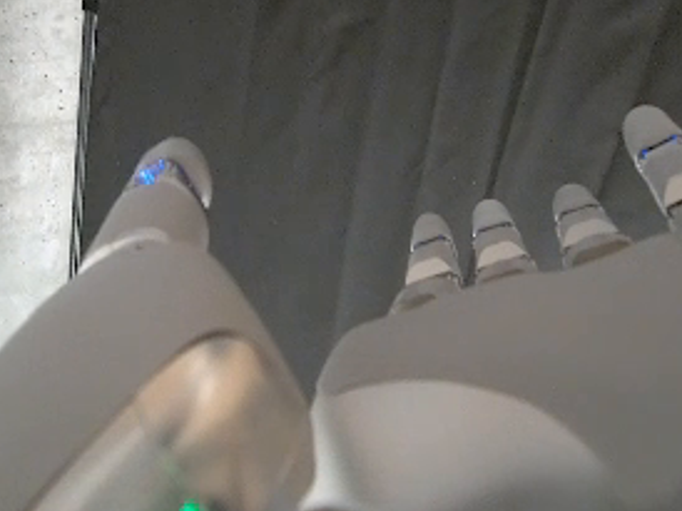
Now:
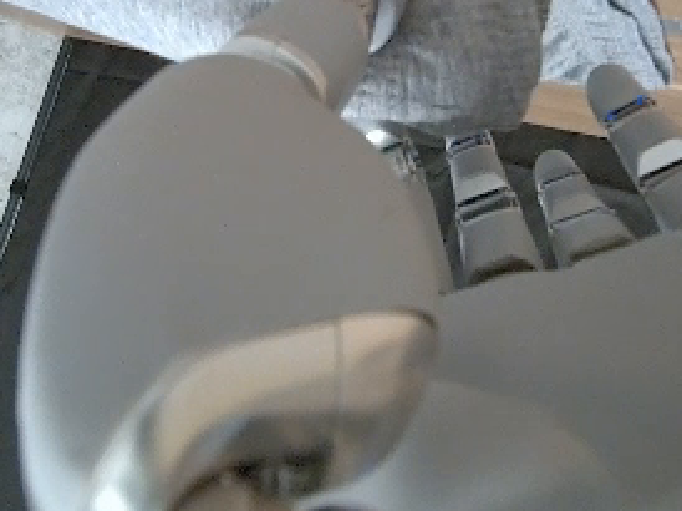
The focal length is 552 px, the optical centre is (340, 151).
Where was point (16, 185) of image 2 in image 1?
[87, 3]
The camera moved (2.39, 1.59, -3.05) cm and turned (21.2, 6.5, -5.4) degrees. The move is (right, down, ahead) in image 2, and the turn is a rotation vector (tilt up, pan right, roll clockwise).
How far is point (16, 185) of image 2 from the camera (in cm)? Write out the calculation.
Same point in image 1: (87, 3)
Lens distortion: small, but non-square pixels can throw off triangulation
Depth by eye ≈ 100.8 cm
